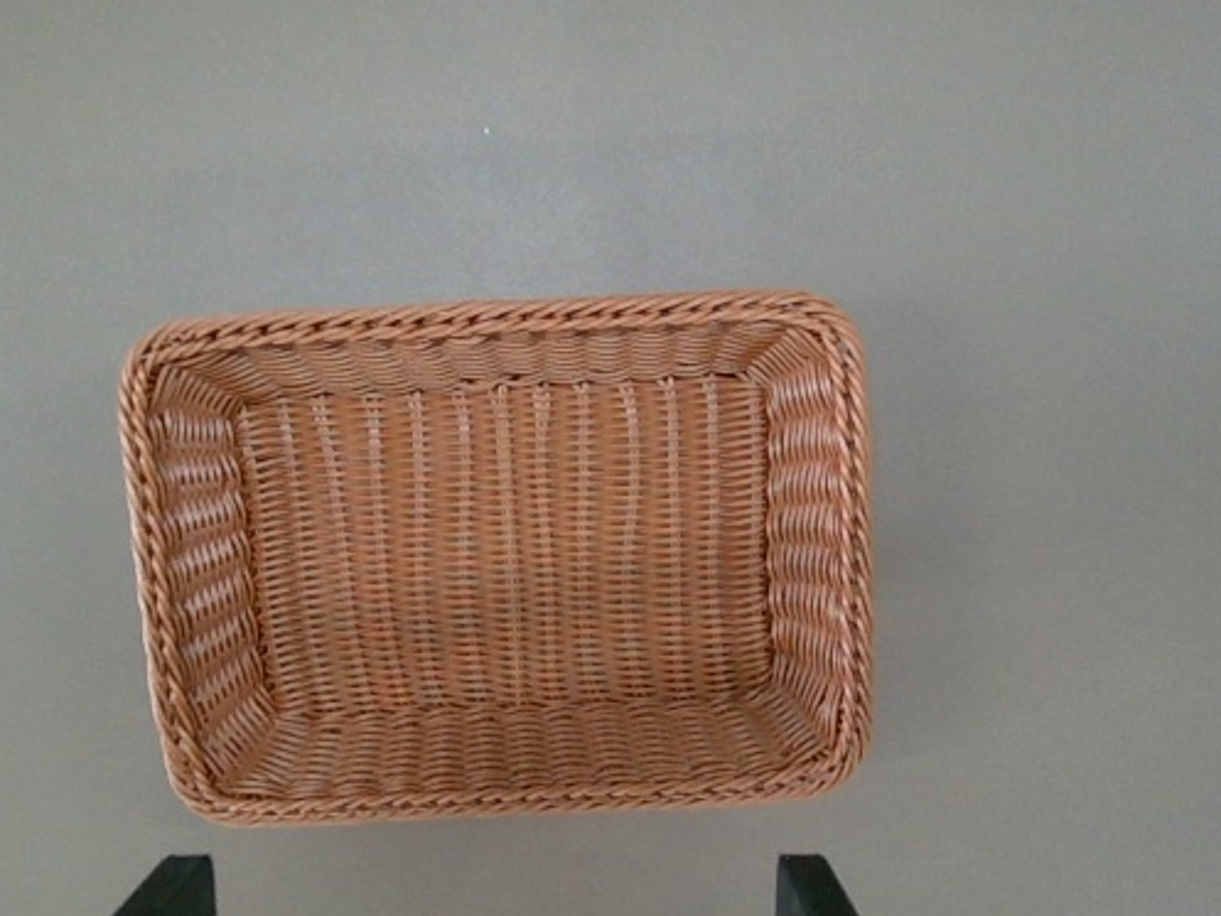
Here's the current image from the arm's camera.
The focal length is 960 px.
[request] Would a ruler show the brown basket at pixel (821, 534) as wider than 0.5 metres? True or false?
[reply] false
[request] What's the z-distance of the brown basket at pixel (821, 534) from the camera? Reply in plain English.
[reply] Relative to the camera, the brown basket at pixel (821, 534) sits at a depth of 0.460 metres.
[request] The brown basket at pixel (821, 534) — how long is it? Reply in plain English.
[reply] The true length of the brown basket at pixel (821, 534), not its pixel size, is 0.339 metres.
